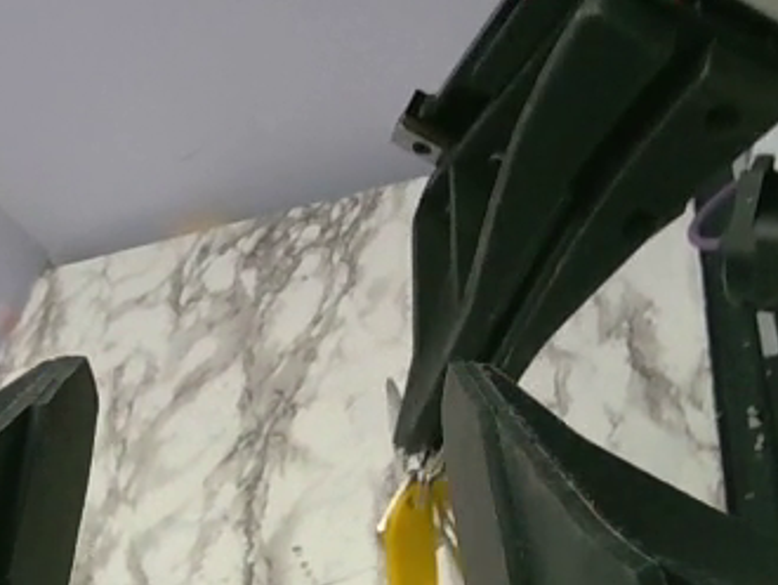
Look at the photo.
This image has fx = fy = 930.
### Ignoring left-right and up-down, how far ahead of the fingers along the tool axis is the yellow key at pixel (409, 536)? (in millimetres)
24 mm

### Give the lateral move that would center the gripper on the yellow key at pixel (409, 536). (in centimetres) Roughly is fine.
3 cm to the right

